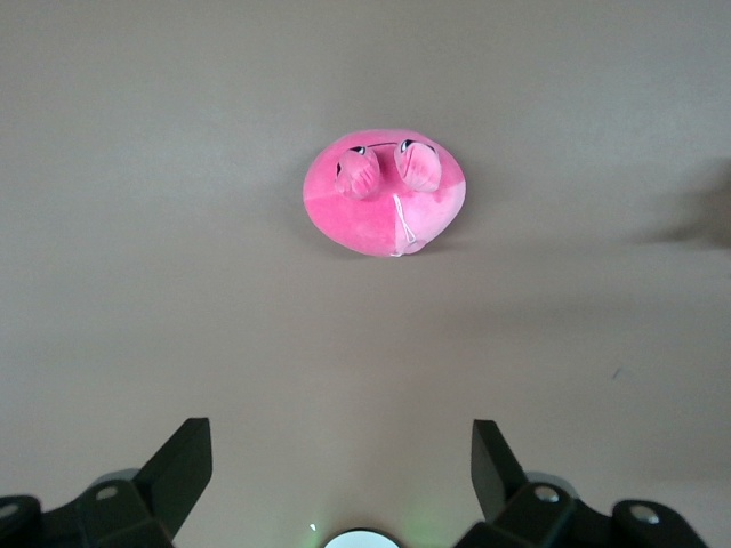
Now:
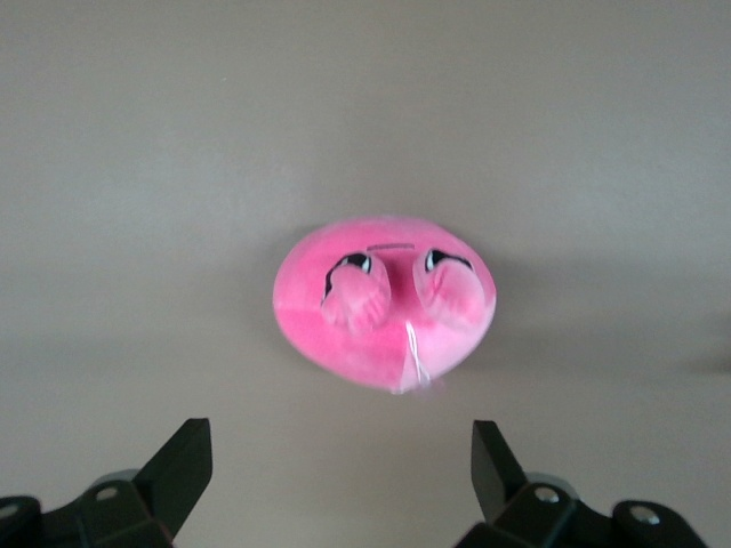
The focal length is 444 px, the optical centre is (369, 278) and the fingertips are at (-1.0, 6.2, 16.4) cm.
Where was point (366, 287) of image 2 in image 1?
[361, 162]
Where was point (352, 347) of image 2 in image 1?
[359, 218]
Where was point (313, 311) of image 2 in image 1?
[331, 194]
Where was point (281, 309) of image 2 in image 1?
[309, 200]
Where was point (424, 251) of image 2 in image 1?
[401, 142]
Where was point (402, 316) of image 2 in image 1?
[391, 191]
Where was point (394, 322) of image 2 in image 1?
[385, 195]
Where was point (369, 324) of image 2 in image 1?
[365, 187]
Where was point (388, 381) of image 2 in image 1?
[388, 245]
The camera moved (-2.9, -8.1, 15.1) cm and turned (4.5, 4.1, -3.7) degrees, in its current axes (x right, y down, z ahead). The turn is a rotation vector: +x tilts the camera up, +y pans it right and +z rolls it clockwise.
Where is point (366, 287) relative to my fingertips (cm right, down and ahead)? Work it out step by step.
Same point in image 1: (361, 162)
Lens distortion: small
With the camera's turn undone = (361, 162) rotated by (-4.5, -4.1, 3.7) degrees = (336, 197)
Shift in y = 197 - 287 = -90 px
Pixels from centre = 197 - 278 = -81 px
Depth = (focal length * move down - pixels from centre * move ahead) / shift = (444 * (-8.1) - (-81) * 15.1) / (-90) = (-3596.4 - (-1223.1)) / (-90) = -2373.3 / (-90) = 26.4 cm
Right of the camera = (x - centre x) * depth / focal length = (366 - 369) * 26.4 / 444 = -0.2 cm
Down from the camera = (y - centre y) * depth / focal length = (287 - 278) * 26.4 / 444 = 0.5 cm
From the fingertips = (right, down, depth) - fingertips = (-0.2, 0.5, 26.4) - (-1.0, 6.2, 16.4) = (0.8, -5.7, 10.0) cm
Between the fingers? no
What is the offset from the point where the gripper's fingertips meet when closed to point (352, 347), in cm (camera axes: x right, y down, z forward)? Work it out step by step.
Same point in image 1: (359, 218)
Lens distortion: small
With the camera's turn undone = (359, 218) rotated by (-4.5, -4.1, 3.7) degrees = (330, 251)
Shift in y = 251 - 347 = -96 px
Pixels from centre = 251 - 278 = -27 px
Depth = (focal length * move down - pixels from centre * move ahead) / shift = (444 * (-8.1) - (-27) * 15.1) / (-96) = (-3596.4 - (-407.7)) / (-96) = -3188.7 / (-96) = 33.2 cm
Right of the camera = (x - centre x) * depth / focal length = (352 - 369) * 33.2 / 444 = -1.3 cm
Down from the camera = (y - centre y) * depth / focal length = (347 - 278) * 33.2 / 444 = 5.2 cm
From the fingertips = (right, down, depth) - fingertips = (-1.3, 5.2, 33.2) - (-1.0, 6.2, 16.4) = (-0.3, -1.0, 16.8) cm
Between the fingers? no
